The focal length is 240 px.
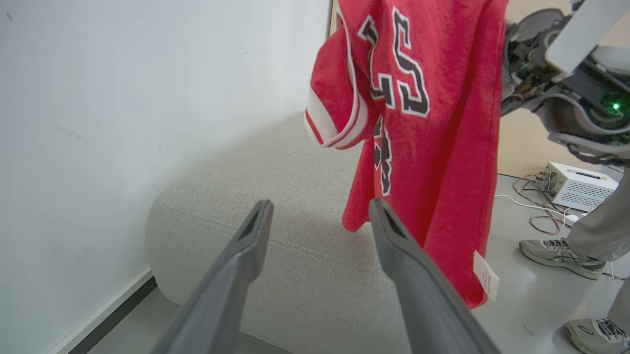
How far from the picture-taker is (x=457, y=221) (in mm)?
187

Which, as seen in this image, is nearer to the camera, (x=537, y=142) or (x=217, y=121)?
(x=217, y=121)

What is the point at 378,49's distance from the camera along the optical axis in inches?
6.16

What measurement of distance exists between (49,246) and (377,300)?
0.55 m

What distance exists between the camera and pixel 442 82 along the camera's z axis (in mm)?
173

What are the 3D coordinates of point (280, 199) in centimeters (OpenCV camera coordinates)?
(-6.2, 2.1, 42.8)

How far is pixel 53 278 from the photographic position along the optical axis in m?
0.40

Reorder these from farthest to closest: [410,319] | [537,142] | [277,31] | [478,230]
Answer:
1. [537,142]
2. [277,31]
3. [478,230]
4. [410,319]

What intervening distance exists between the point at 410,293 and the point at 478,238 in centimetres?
15.2

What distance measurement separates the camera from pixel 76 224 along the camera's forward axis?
1.375ft

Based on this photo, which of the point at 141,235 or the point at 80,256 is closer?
the point at 80,256

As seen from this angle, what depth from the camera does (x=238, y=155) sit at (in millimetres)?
551

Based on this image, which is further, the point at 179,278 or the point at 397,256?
the point at 179,278

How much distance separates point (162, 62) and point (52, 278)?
46.5cm

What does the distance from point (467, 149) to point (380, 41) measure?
100 mm

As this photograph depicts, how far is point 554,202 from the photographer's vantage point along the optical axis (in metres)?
1.21

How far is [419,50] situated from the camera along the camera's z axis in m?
0.16

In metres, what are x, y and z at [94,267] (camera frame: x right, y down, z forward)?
(-0.450, 0.161, 0.467)

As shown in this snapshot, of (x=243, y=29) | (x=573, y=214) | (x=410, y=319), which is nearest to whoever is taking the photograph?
(x=410, y=319)

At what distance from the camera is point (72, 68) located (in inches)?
14.12

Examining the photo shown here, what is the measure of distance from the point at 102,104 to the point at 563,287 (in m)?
1.34

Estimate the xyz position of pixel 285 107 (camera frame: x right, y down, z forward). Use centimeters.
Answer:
(-14.0, -37.8, 112.3)

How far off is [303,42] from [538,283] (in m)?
1.35
